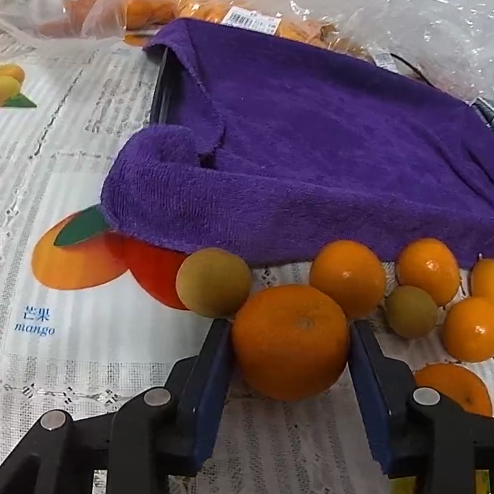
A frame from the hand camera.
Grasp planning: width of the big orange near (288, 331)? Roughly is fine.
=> Approximately 4 cm
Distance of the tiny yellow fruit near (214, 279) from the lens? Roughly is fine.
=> Approximately 12 cm
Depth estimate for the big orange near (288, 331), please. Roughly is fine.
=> Approximately 10 cm
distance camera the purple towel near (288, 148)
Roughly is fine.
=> Approximately 22 cm
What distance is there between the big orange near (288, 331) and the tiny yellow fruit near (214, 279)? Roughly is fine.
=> Approximately 3 cm
